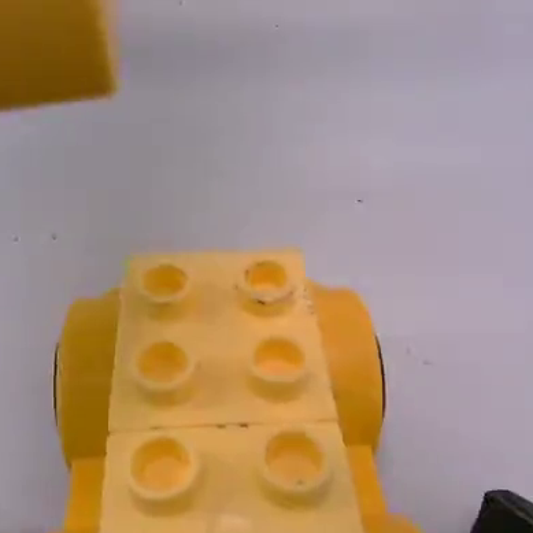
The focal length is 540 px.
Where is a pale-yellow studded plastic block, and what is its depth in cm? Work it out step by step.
Position in the image: (219, 337)
Edges: (116, 344), (319, 333)
Apparent span = √((319 − 116)² + (344 − 333)²) = 203 px
True span ≈ 3.1 cm
Depth = focal length × true span / apparent span = 540 × 3.1 / 203 = 8.2 cm
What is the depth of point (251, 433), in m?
0.072
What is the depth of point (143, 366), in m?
0.080
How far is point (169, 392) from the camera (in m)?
0.075
